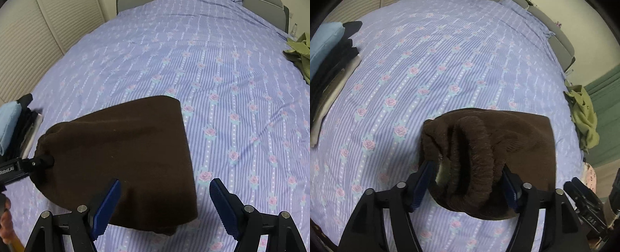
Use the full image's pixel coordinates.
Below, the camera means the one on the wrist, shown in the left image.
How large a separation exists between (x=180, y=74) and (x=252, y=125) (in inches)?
8.10

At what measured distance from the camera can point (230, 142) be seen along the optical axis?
8.91 inches

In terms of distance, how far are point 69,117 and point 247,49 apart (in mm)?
617

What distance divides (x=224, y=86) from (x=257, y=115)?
102 millimetres

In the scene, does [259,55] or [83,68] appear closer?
[259,55]

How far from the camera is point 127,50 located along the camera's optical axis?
460mm

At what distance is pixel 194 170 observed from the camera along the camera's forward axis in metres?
0.21

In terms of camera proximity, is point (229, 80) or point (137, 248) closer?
point (137, 248)

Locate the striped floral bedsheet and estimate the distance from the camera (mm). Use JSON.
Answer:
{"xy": [208, 63], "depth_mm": 346}

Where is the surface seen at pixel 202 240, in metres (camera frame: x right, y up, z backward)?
(0.068, -0.168, -0.151)

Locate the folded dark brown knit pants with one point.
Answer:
(126, 152)

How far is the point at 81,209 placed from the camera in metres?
0.07

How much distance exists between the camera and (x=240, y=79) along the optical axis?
0.30m

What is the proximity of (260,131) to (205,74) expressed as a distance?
0.19 metres

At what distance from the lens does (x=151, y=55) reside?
1.322ft

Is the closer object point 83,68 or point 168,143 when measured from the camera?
point 168,143

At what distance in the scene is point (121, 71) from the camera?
0.38 m

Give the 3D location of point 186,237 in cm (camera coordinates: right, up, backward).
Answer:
(4.5, -16.5, -15.9)

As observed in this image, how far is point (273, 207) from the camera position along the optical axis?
0.14 meters
